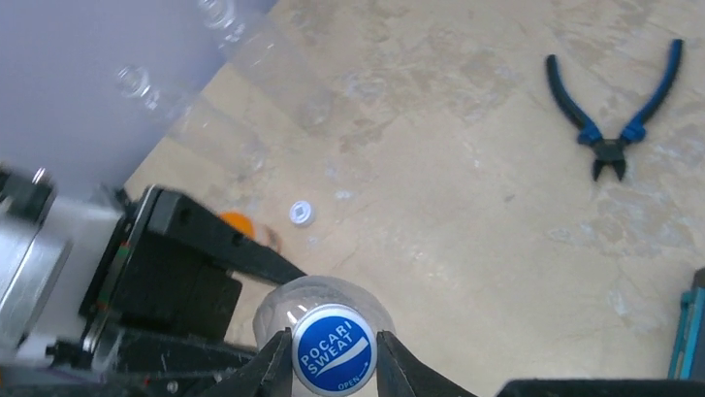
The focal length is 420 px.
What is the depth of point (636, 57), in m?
0.420
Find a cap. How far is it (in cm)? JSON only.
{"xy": [333, 335], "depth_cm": 12.4}
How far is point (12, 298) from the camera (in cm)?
13.6
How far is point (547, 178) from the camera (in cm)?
42.9
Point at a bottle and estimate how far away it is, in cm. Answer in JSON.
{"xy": [205, 128], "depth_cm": 49.1}
